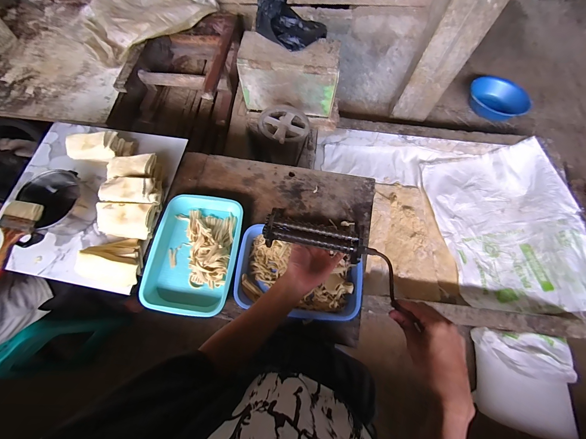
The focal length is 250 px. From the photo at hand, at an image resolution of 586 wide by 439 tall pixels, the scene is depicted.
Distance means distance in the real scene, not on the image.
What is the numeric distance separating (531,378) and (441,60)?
1685mm

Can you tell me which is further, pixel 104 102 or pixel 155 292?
pixel 104 102

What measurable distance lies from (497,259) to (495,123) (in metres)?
1.056

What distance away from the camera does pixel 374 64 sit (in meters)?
1.616

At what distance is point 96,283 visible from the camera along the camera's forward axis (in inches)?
26.39

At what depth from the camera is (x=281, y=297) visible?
0.458 metres

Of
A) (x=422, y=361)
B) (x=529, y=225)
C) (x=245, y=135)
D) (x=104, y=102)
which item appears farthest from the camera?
(x=529, y=225)

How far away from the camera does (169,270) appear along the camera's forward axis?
681 millimetres

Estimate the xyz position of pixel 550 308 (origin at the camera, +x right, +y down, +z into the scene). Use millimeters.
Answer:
(1407, 487, 1396)

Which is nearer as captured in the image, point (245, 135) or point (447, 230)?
point (245, 135)

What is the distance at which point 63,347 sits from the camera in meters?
1.097

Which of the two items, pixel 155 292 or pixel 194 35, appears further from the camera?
pixel 194 35

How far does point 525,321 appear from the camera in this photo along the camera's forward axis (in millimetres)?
1232

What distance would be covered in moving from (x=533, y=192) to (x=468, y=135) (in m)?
0.520

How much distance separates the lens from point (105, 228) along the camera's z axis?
66.3 centimetres

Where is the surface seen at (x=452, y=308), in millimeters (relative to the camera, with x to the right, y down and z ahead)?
(783, 438, 1249)

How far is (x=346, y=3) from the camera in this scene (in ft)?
4.585

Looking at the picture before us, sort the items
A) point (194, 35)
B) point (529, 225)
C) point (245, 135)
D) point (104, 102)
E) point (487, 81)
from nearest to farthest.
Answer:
1. point (245, 135)
2. point (104, 102)
3. point (194, 35)
4. point (529, 225)
5. point (487, 81)

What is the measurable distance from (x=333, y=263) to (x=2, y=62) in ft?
6.190

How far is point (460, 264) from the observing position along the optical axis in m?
1.458

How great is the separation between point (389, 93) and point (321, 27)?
113.5cm

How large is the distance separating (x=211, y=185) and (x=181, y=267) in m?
0.257

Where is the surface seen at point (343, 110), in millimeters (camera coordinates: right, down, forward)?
(388, -840, 1969)
